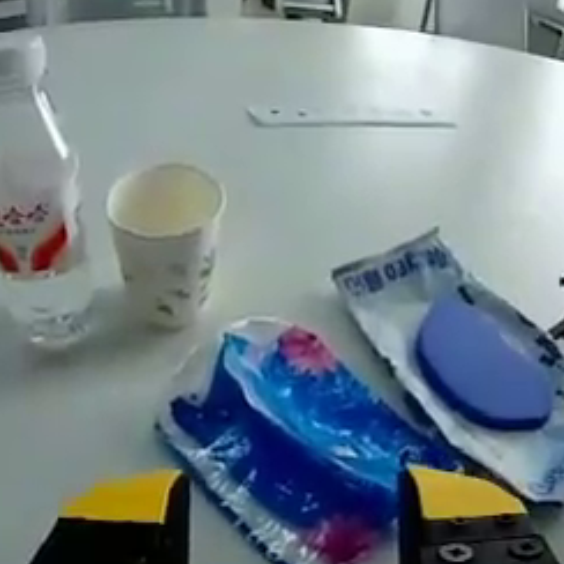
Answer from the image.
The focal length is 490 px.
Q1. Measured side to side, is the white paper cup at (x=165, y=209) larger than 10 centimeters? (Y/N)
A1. N

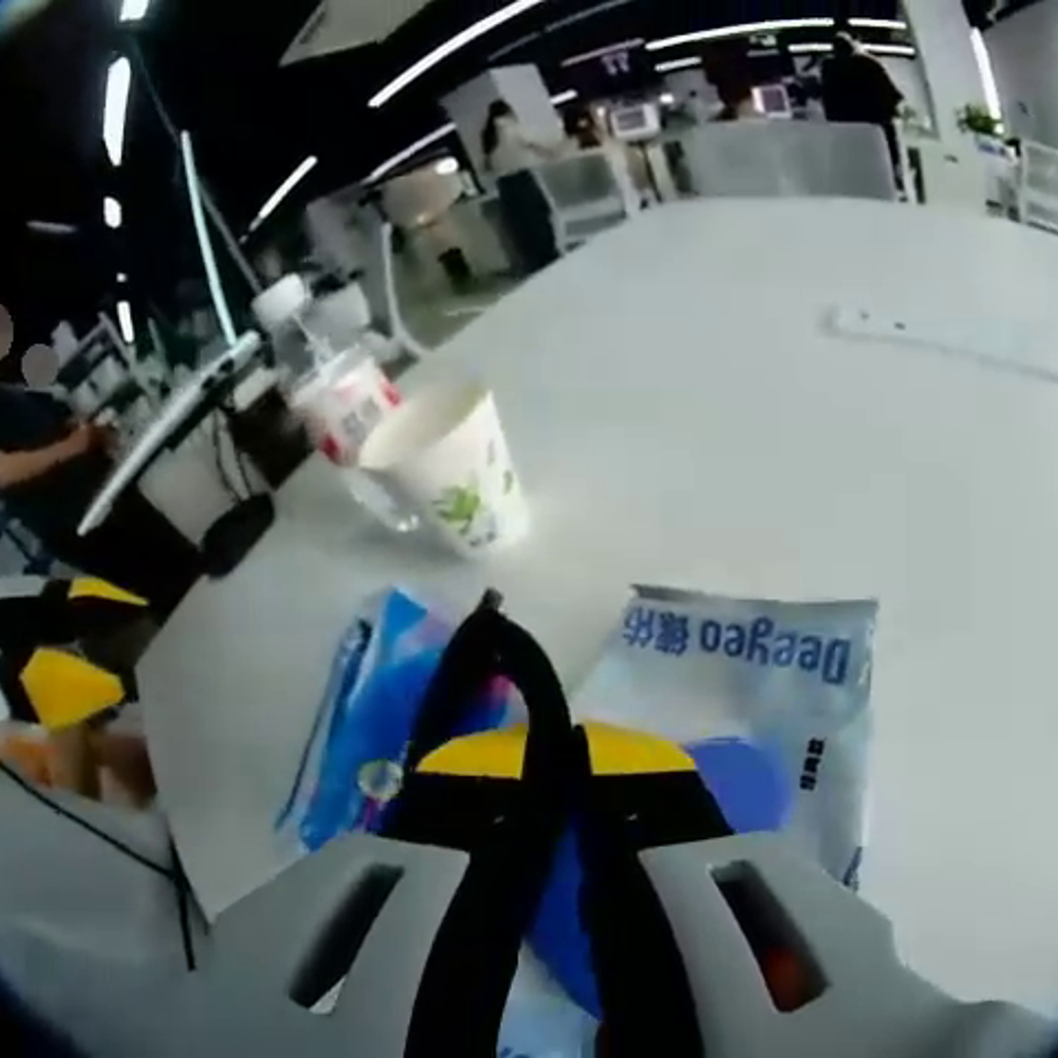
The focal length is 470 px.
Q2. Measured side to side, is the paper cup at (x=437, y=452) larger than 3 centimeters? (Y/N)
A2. Y

